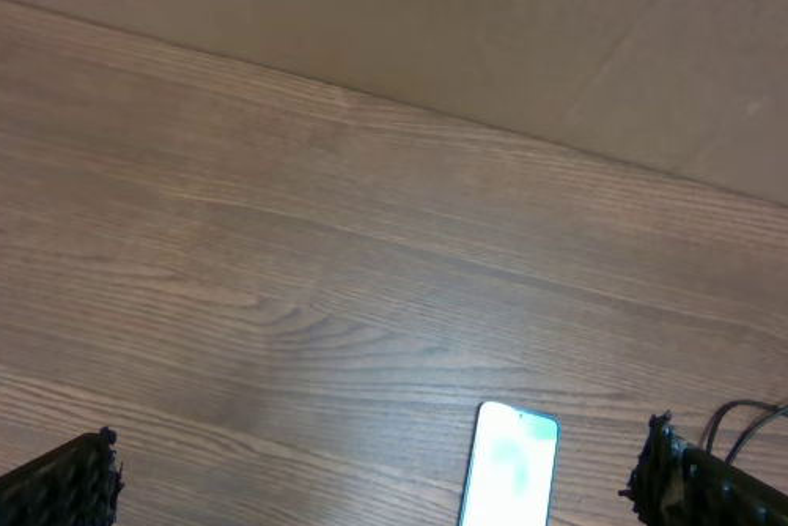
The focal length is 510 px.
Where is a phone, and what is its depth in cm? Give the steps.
Position in the image: (510, 503)
Opposite edges: (464, 482), (551, 493)
Size in the image = sqrt((551 - 464)**2 + (493 - 482)**2) = 88 px
Physical size ~ 7.9 cm
Distance = focal length * physical size / size in the image = 510 * 7.9 / 88 = 45.8 cm
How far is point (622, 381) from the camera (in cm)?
49.5
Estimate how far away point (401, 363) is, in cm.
48.3
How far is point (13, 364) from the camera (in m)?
0.45
